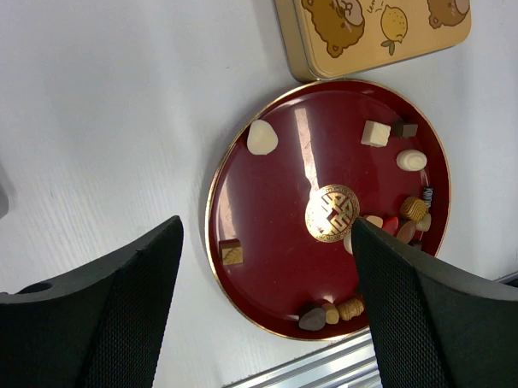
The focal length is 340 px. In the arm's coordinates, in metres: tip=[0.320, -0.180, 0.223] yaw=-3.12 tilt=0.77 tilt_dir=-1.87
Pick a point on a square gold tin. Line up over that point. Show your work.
Square gold tin: pixel (344, 25)
Going straight down, the gripper lands at: (212, 175)
Gap right in the picture ~ 0.115 m
Gap up in the picture ~ 0.136 m
Picture right, in the arm's axes = (cos(yaw), sin(yaw)) = (cos(-3.12), sin(-3.12)) = (-1.000, -0.022)
Picture up, in the arm's axes = (-sin(yaw), cos(yaw)) = (0.022, -1.000)
Move = gap right * picture right + gap up * picture up = 0.115 * (-1.000, -0.022) + 0.136 * (0.022, -1.000) = (-0.112, -0.139) m
Goal = tip + move = (0.320, -0.180) + (-0.112, -0.139) = (0.208, -0.319) m
Length of the move = sqrt((-0.112)**2 + (-0.139)**2) = 0.179 m
Lined up before moving (within 0.02 m)? 0.179 >= 0.02, so no
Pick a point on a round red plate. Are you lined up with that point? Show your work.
Round red plate: pixel (289, 270)
Going straight down, the gripper lands at: (212, 175)
Gap right in the picture ~ 0.088 m
Gap up in the picture ~ -0.119 m
Picture right, in the arm's axes = (cos(yaw), sin(yaw)) = (cos(-3.12), sin(-3.12)) = (-1.000, -0.022)
Picture up, in the arm's axes = (-sin(yaw), cos(yaw)) = (0.022, -1.000)
Move = gap right * picture right + gap up * picture up = 0.088 * (-1.000, -0.022) + (-0.119) * (0.022, -1.000) = (-0.091, 0.117) m
Goal = tip + move = (0.320, -0.180) + (-0.091, 0.117) = (0.229, -0.063) m
Length of the move = sqrt((-0.091)**2 + 0.117**2) = 0.148 m
Lined up (within 0.02 m)? 0.148 >= 0.02, so no
